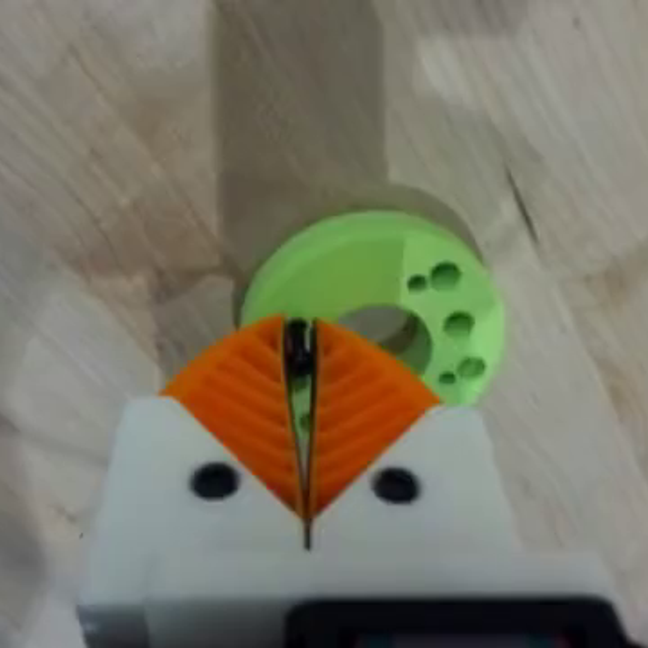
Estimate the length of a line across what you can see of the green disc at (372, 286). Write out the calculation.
Physical size ≈ 8.0 cm
Edges: (275, 250), (503, 335)
Size in pixels = √((503 − 275)² + (335 − 250)²) = 243 px
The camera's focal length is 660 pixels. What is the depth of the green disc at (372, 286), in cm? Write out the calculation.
Distance from the camera = focal length × physical size ÷ size in pixels = 660 × 8.0 ÷ 243 = 21.7 cm
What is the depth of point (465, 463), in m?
0.14
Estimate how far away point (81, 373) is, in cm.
23.6
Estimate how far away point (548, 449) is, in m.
0.27
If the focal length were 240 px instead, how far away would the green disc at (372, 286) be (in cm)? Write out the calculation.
Distance from the camera = focal length × physical size ÷ size in pixels = 240 × 8.0 ÷ 243 = 7.9 cm
